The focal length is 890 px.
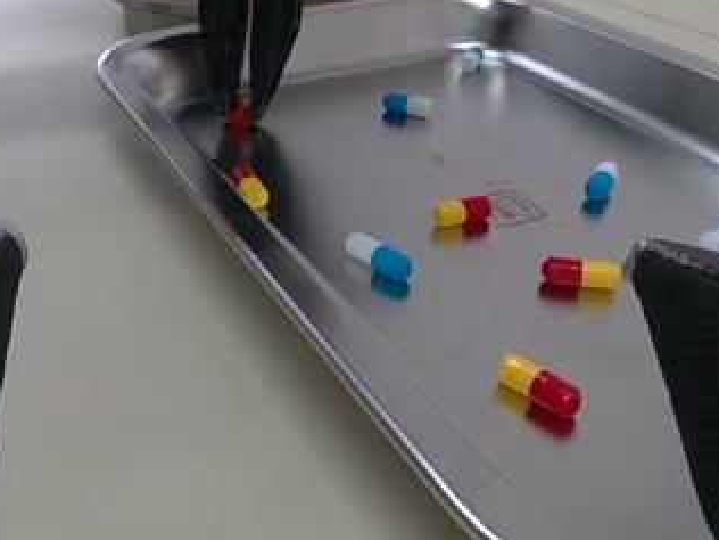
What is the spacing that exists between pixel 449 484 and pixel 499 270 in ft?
0.365

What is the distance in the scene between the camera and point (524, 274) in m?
0.262

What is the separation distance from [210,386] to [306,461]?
1.32 inches

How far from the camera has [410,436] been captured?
6.70 inches

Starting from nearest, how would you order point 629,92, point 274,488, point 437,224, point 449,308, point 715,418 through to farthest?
point 715,418
point 274,488
point 449,308
point 437,224
point 629,92

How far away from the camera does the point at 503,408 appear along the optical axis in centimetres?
21.2

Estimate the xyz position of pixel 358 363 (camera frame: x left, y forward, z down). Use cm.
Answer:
(0.1, 18.8, 1.9)

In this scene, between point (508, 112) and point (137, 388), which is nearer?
point (137, 388)

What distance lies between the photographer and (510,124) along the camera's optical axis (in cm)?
35.0

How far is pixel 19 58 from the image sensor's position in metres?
0.405

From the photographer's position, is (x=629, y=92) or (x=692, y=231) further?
(x=629, y=92)

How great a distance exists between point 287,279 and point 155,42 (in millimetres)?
174

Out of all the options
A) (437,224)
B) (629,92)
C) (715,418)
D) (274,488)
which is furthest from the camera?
(629,92)

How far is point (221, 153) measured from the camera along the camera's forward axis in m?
0.316

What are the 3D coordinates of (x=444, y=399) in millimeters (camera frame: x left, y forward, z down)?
(-19, 214, 30)

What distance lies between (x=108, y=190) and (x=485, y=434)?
159 millimetres

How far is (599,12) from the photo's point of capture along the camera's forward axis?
480 millimetres

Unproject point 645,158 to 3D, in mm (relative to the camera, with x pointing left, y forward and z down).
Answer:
(-101, 327, -40)

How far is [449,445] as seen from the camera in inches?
6.73

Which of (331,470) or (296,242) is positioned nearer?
(331,470)

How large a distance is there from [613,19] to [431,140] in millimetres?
194

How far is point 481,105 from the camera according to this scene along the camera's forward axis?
362mm

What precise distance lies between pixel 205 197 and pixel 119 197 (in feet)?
0.205
